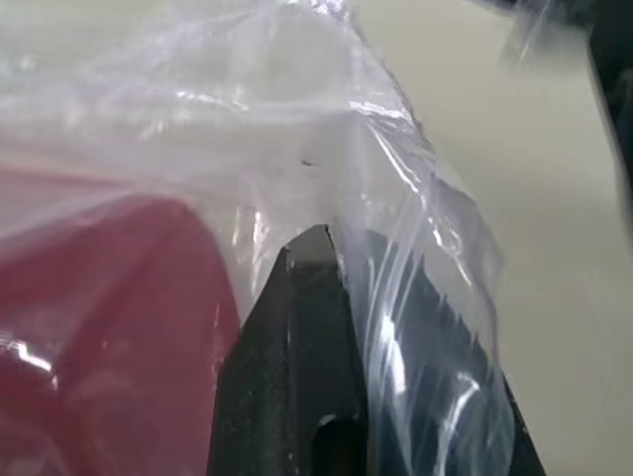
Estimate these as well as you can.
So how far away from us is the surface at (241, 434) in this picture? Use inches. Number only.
2.4
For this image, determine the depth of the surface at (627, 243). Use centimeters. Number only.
34.0
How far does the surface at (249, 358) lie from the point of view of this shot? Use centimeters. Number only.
6.8
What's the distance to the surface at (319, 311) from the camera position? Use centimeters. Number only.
7.0
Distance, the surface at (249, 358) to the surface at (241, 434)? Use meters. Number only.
0.009
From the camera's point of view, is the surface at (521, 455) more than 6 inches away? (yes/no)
no
